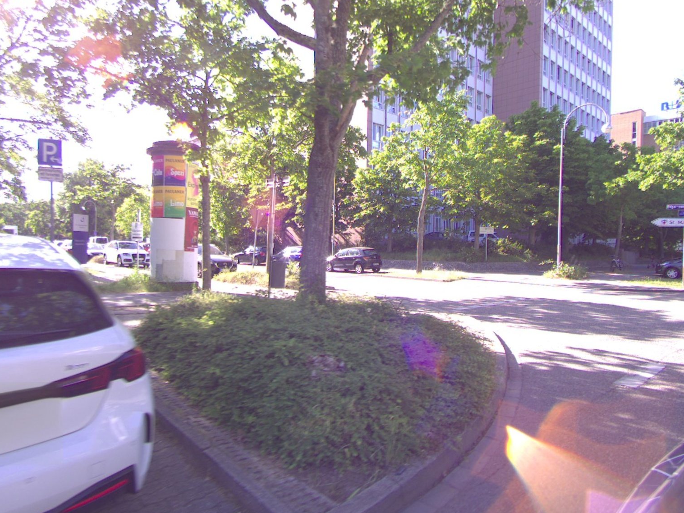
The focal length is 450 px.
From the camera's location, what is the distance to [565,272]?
22.2m

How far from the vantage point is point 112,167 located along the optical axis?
98.9ft

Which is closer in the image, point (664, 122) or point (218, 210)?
point (664, 122)

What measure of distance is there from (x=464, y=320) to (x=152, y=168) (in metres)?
9.15

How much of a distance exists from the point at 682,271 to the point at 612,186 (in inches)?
216

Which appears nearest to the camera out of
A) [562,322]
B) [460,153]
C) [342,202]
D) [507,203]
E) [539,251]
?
[562,322]

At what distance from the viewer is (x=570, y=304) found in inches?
496

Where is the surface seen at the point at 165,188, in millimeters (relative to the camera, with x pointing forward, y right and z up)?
(12030, -4906, 1814)

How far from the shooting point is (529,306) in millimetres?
11958

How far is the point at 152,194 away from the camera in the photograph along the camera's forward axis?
1221 cm

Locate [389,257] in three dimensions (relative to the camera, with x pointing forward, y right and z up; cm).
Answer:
(3116, 323, -4)

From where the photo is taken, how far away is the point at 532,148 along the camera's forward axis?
29.5m

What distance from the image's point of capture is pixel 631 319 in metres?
10.1

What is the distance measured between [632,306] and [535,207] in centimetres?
1730

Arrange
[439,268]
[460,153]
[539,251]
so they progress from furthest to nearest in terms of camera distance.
[539,251] → [439,268] → [460,153]

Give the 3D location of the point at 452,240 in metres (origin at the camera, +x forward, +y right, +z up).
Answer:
(31.16, 7.46, 1.03)

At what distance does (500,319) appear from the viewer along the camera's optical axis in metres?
9.70

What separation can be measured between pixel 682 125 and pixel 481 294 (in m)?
12.6

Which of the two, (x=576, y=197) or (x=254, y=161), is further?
(x=576, y=197)

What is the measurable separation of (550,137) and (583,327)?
76.6ft

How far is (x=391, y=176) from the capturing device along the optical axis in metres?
30.2

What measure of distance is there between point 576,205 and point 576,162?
2488 millimetres

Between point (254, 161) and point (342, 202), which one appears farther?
point (342, 202)
